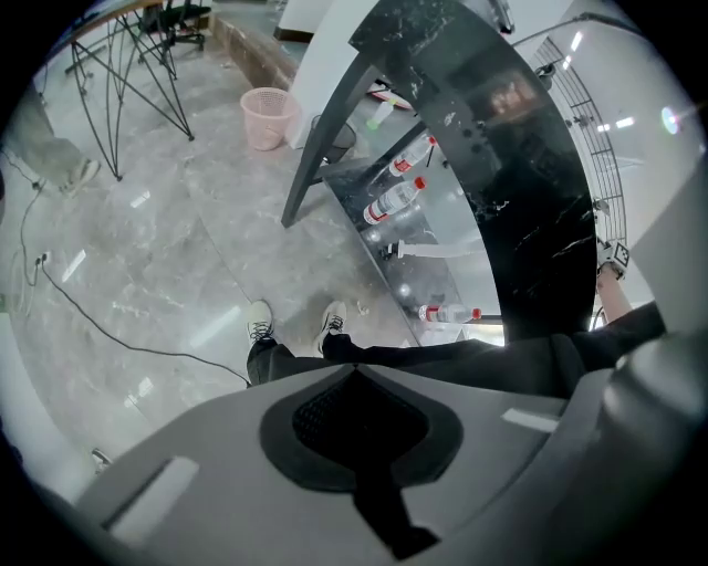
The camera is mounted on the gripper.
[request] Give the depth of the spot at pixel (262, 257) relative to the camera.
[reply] 66.7 centimetres
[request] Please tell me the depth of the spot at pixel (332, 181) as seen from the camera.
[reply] 47.6 centimetres
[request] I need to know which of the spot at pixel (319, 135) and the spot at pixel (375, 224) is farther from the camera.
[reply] The spot at pixel (375, 224)
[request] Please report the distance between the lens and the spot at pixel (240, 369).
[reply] 58.0 centimetres
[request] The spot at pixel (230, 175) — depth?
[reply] 59.7 centimetres
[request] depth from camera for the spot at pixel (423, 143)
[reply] 47.7 centimetres
